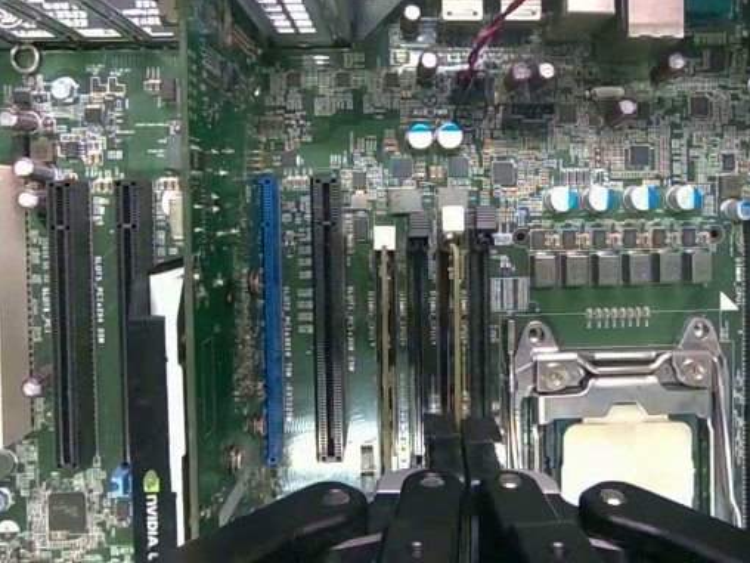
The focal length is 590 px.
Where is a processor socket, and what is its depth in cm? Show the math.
Position in the image: (625, 430)
Edges: (509, 424), (729, 420)
Size in pixels = sqrt((729 - 509)^2 + (424 - 420)^2) = 220 px
Real size ≈ 7.3 cm
Distance from the camera = focal length * real size / size in pixels = 590 * 7.3 / 220 = 19.6 cm
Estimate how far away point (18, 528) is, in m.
0.188
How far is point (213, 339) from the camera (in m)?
0.132
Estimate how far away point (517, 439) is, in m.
0.192
